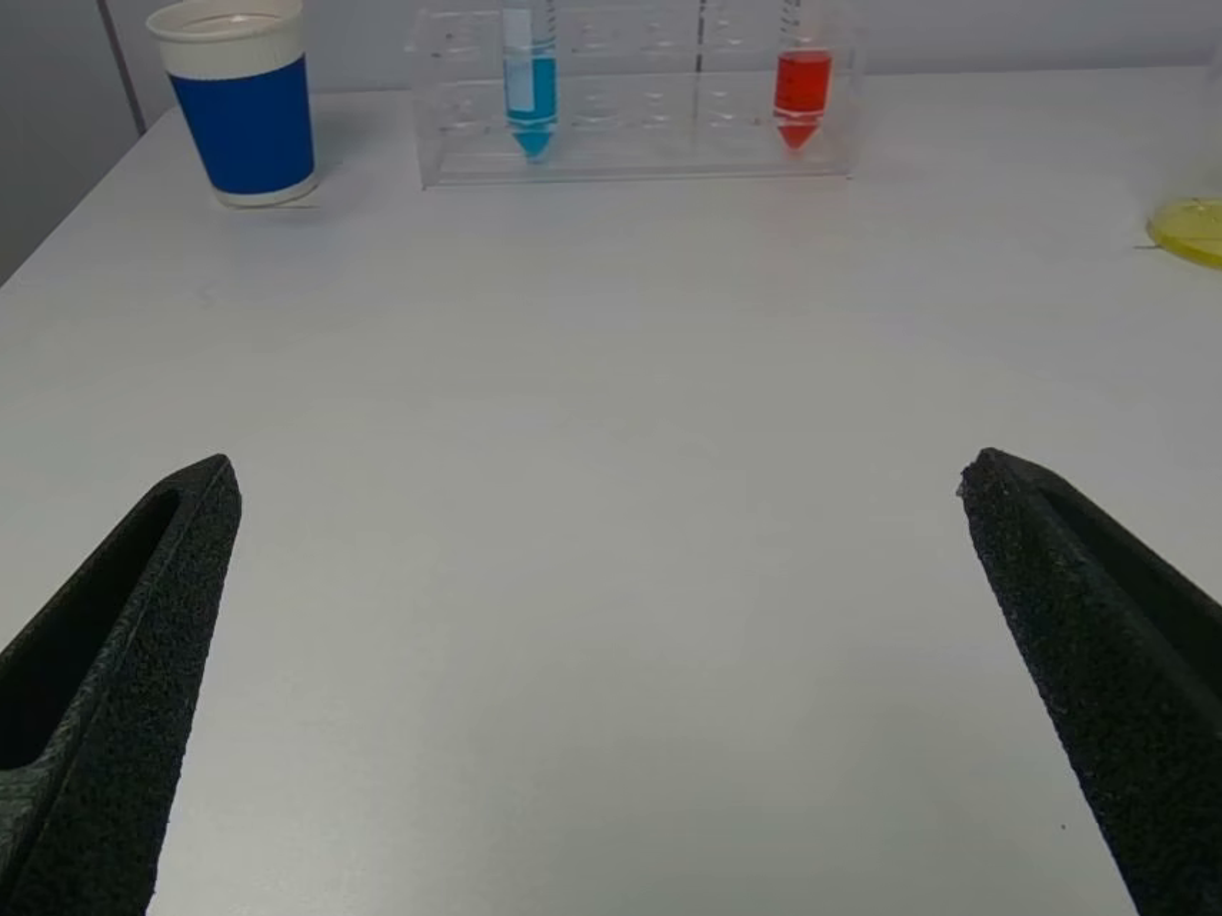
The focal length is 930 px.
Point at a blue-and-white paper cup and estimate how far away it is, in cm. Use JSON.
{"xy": [235, 55], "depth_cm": 45.1}
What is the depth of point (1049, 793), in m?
0.232
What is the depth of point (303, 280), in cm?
44.9
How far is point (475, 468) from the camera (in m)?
0.337
